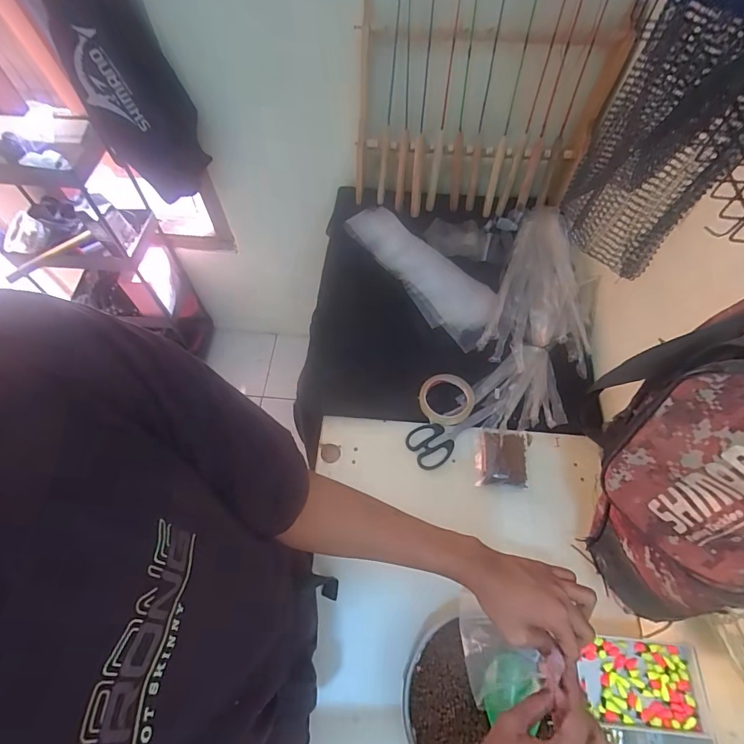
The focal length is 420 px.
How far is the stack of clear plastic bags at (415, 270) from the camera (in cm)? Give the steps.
Opposite edges: (346, 220), (485, 325)
Physical span ≈ 37.2 cm
Apparent span = √((485 - 346)² + (325 - 220)²) = 174 px
Distance from the camera = focal length · physical span / apparent span = 420 · 37.2 / 174 = 89.8 cm
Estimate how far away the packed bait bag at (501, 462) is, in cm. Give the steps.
Opposite edges: (498, 432), (498, 484)
Physical span ≈ 8.8 cm
Apparent span = 484 - 432 = 52 px
Distance from the camera = focal length · physical span / apparent span = 420 · 8.8 / 52 = 71.1 cm
